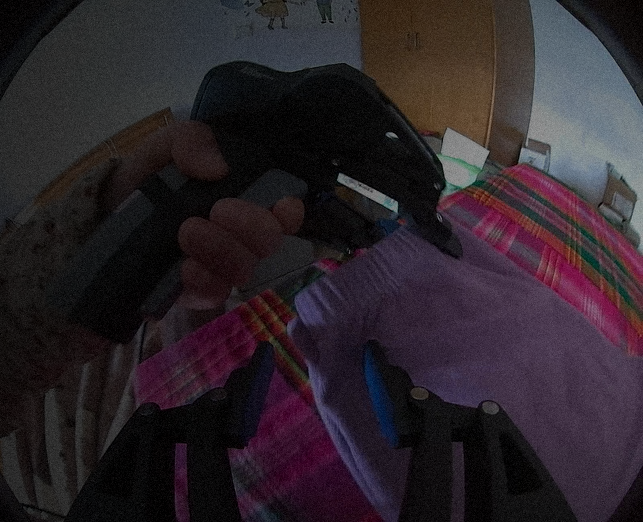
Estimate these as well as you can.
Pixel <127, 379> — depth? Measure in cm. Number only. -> 35.0
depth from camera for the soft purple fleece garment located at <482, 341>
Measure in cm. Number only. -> 11.2
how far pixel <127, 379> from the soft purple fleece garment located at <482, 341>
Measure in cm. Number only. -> 55.3
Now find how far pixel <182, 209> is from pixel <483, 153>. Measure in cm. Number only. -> 60.1
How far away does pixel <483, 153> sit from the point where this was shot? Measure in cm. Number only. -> 41.1
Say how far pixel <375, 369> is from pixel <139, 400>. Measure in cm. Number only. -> 15.3
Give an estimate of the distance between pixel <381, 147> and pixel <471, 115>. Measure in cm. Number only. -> 101.7
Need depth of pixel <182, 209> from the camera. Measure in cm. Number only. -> 7.2
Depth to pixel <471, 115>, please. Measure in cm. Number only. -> 67.6
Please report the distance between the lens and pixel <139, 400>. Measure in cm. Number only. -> 11.8
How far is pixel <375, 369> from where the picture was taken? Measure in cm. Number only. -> 9.0
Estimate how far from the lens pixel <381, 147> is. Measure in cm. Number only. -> 9.6
